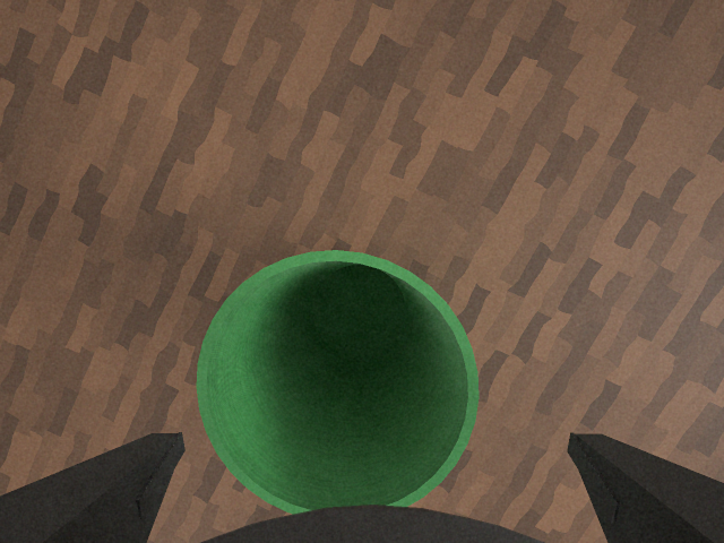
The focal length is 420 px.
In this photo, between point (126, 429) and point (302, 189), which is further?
point (126, 429)

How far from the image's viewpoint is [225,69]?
0.719ft

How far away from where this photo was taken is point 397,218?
0.22 m

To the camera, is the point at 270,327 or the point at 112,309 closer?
the point at 270,327

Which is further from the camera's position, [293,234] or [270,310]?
[293,234]

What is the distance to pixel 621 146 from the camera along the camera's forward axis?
21.3 centimetres

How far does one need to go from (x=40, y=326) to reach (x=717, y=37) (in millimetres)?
392

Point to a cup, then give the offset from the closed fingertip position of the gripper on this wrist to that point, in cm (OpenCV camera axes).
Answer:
(337, 384), offset (-1.5, 1.0, 9.1)

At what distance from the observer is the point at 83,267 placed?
0.775ft

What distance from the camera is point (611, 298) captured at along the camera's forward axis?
222mm

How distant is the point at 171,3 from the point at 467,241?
0.652ft

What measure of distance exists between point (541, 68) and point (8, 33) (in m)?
0.28

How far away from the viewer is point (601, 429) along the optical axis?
23.1cm

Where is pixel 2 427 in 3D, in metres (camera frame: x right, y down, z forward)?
(-0.217, 0.094, 0.251)

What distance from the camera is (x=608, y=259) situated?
0.721ft

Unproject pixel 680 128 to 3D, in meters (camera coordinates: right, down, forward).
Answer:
(0.161, -0.072, 0.210)

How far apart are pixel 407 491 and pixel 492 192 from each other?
154mm

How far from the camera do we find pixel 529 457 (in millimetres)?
235
